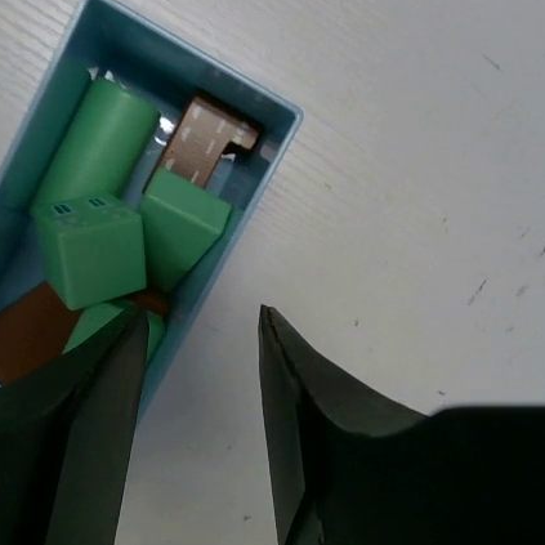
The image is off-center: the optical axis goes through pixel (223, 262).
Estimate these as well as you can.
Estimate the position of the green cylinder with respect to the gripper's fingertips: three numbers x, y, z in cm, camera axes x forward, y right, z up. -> (3.9, -3.5, 6.7)
